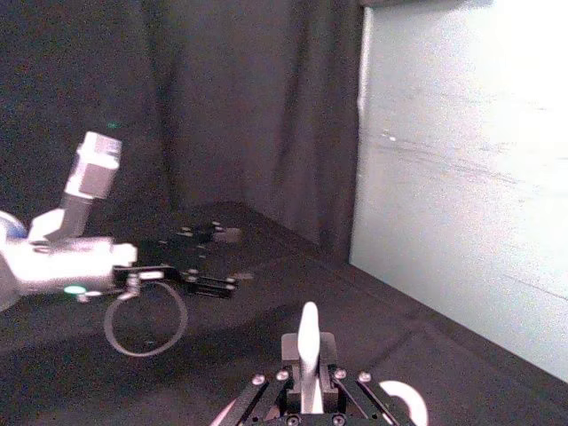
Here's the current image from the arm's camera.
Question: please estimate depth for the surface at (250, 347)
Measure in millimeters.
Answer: 437 millimeters

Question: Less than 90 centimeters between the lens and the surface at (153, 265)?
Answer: yes

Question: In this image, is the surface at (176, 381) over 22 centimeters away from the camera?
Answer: yes

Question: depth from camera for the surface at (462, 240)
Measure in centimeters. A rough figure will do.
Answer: 76 centimeters

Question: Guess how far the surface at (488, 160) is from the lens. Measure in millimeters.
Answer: 688 millimeters

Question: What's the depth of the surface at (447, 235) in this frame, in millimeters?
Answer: 790 millimeters

